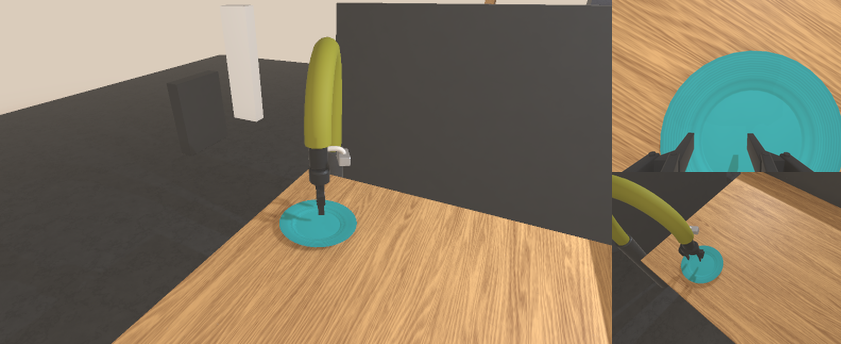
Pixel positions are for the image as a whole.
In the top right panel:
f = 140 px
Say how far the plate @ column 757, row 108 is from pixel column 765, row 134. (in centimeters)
~3.4 centimeters

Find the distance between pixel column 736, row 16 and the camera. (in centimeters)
~17.6 centimeters

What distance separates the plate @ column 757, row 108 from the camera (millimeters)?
~175 millimeters

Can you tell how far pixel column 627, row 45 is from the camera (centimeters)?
~17.2 centimeters

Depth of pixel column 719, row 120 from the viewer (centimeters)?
~17.4 centimeters

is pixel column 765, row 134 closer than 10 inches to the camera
Yes

